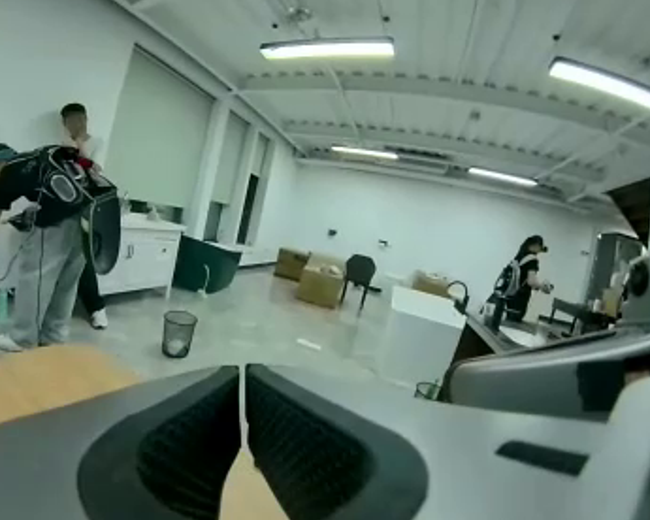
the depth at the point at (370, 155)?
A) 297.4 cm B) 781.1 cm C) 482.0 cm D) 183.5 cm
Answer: C) 482.0 cm
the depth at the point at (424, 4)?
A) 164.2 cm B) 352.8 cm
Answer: A) 164.2 cm
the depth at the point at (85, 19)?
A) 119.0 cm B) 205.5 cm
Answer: A) 119.0 cm
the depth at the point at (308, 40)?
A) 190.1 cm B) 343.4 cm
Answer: A) 190.1 cm
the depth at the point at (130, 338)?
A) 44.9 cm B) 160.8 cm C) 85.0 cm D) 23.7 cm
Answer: B) 160.8 cm
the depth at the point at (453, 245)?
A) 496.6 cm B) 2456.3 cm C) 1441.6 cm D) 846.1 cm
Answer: A) 496.6 cm
